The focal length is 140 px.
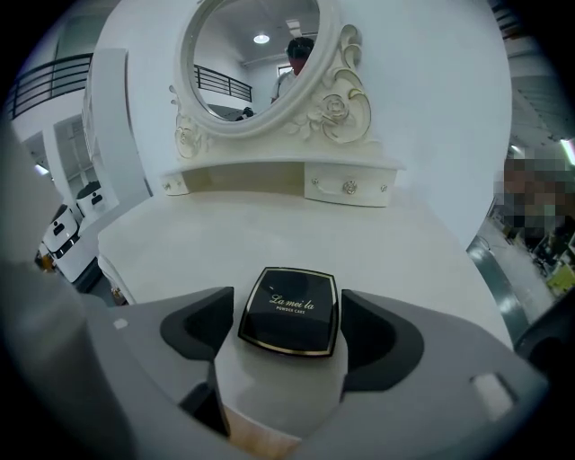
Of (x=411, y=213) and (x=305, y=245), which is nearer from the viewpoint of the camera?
(x=305, y=245)

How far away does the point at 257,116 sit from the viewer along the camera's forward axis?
12.14 inches

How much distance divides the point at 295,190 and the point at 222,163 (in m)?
0.200

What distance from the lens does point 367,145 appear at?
0.274 metres

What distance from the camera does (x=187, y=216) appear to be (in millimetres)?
277

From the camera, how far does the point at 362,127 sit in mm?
255

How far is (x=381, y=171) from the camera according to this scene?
211 mm

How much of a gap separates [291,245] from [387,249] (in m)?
0.136

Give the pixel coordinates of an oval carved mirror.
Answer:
(257,62)

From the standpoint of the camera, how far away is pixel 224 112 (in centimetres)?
34.3

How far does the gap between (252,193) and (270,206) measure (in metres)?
0.096

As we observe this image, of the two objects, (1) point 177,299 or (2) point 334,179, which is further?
(2) point 334,179

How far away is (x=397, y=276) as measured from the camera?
129 mm

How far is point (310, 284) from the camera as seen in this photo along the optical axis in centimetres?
10.3

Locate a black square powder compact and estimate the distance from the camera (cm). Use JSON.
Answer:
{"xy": [290, 305], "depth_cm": 9.5}

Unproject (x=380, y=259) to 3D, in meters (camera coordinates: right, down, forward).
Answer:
(0.118, 0.041, 0.152)

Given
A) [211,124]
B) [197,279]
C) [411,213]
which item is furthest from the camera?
[211,124]

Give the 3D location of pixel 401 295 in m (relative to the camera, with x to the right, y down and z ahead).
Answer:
(0.119, 0.072, 0.110)

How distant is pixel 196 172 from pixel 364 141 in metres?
0.523
